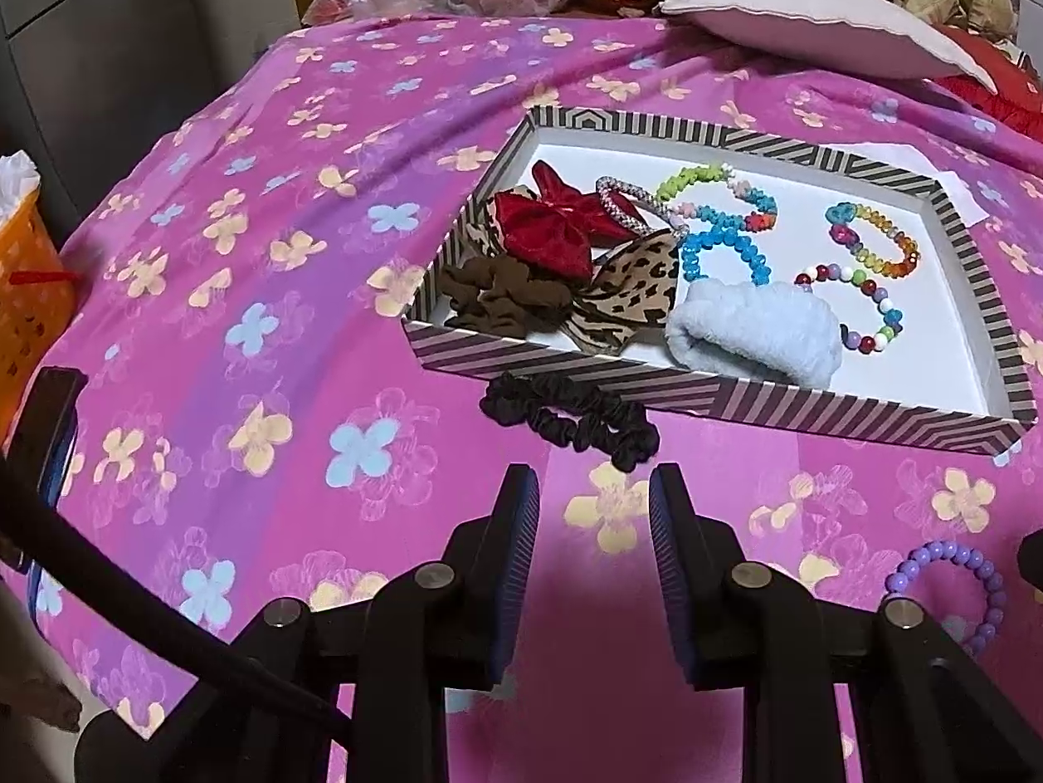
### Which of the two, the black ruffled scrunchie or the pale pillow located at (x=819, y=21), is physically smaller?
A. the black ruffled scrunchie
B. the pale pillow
A.

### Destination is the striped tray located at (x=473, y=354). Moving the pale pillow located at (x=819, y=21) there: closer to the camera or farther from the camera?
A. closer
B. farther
A.

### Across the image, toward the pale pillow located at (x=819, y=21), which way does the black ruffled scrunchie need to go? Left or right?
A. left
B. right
B.

